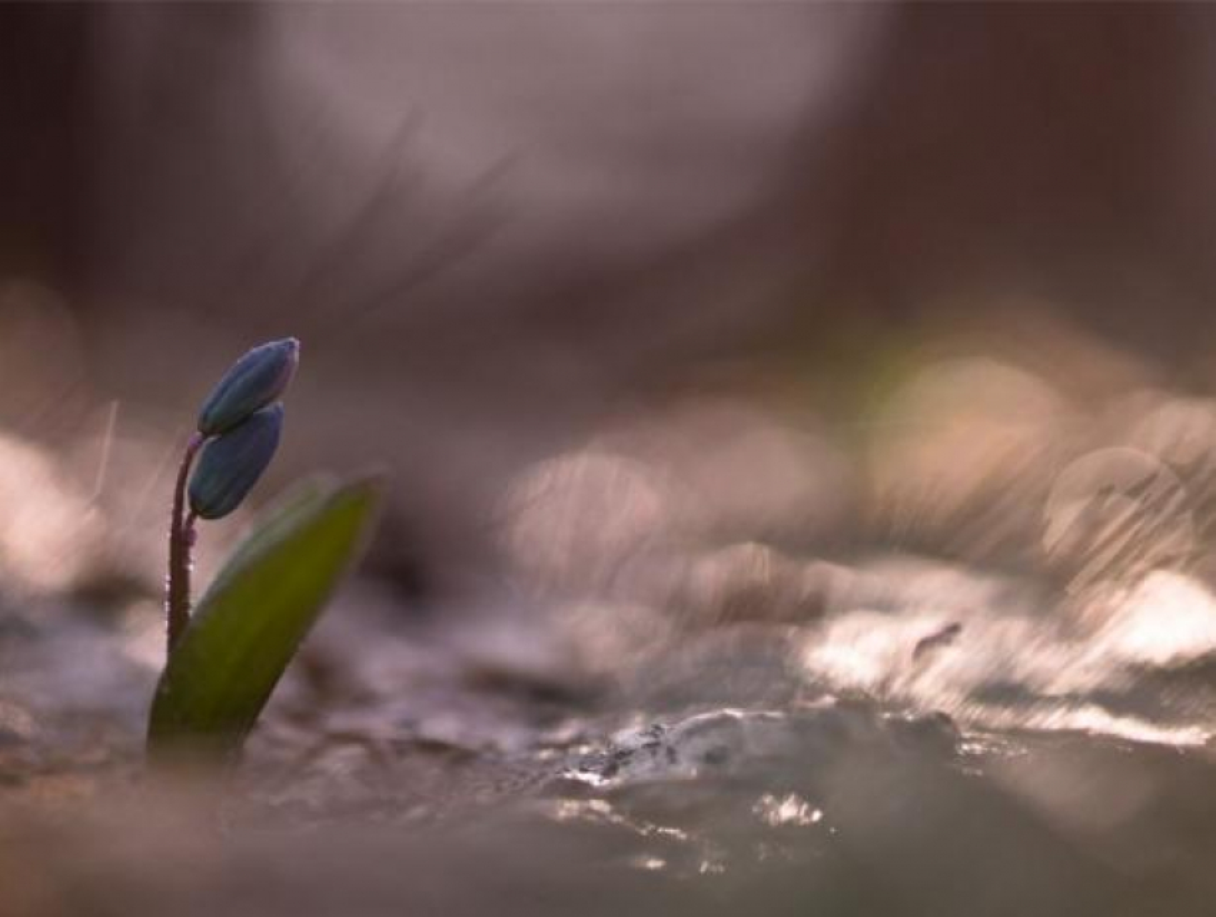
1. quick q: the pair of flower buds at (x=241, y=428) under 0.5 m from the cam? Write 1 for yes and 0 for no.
1
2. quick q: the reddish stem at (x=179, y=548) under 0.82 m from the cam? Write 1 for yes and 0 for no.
1
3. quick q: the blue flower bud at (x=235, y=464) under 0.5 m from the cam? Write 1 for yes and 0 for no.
1
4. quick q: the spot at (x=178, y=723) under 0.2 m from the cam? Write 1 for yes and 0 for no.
0
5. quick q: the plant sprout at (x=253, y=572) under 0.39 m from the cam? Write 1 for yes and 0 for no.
1
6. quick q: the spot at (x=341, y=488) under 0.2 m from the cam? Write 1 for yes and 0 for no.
0
